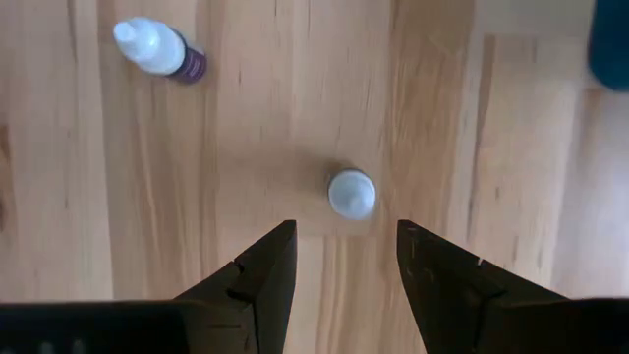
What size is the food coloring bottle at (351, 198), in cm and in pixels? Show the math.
True size ≈ 2.0 cm
Edge pixels: (351, 168), (351, 219)
Size in pixels = 219 - 168 = 51 px
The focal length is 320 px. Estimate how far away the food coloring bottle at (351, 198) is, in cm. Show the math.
Distance = focal length * true size / size in pixels = 320 * 2.0 / 51 = 12.5 cm
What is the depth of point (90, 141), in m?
0.149
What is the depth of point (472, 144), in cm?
15.2
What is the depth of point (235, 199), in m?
0.154
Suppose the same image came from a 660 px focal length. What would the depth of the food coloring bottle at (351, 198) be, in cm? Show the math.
Distance = focal length * true size / size in pixels = 660 * 2.0 / 51 = 25.9 cm
